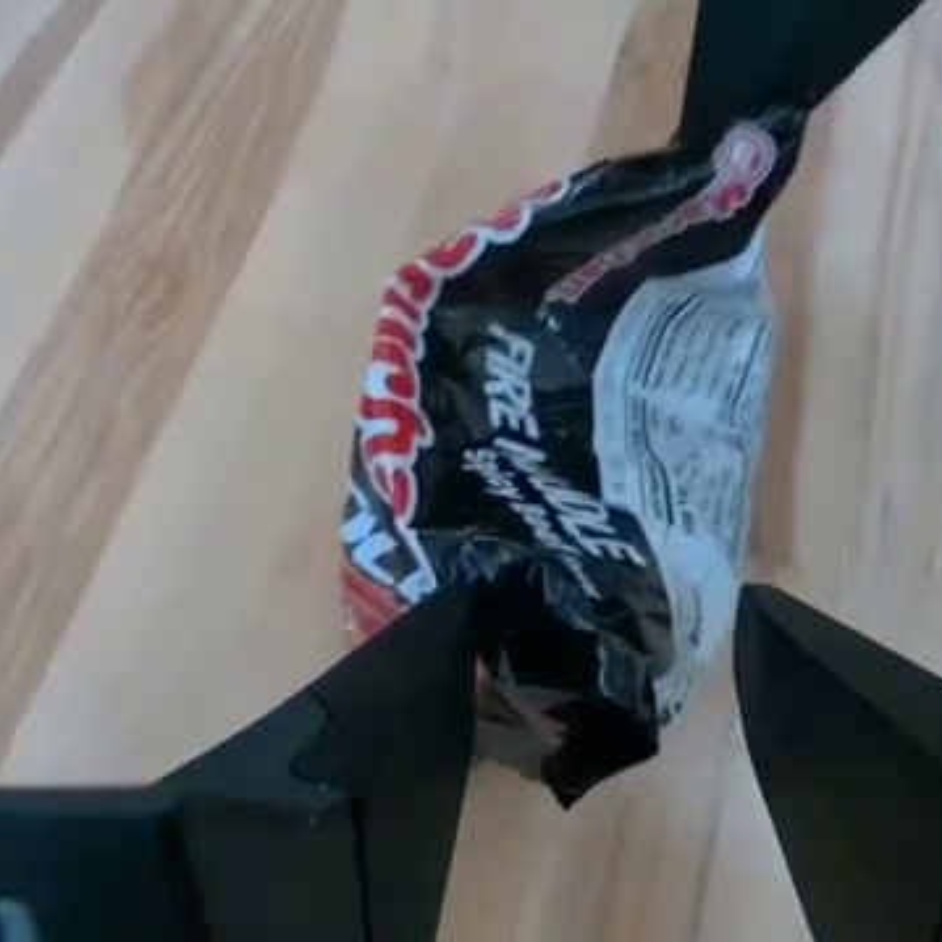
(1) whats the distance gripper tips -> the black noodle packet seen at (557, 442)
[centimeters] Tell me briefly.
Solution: Around 4cm, I'd say.
